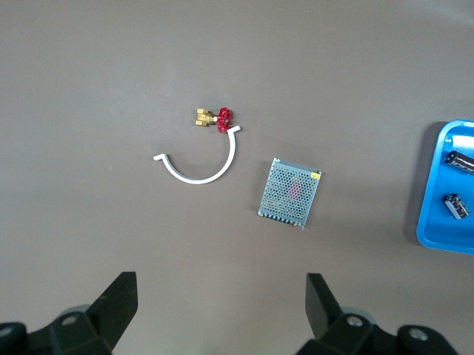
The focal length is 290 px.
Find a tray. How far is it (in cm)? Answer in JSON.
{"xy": [443, 232], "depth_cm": 60.8}
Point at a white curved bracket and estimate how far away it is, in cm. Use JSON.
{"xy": [161, 157], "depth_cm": 63.2}
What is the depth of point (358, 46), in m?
0.58
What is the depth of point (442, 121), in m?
0.58
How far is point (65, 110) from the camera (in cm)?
64.8
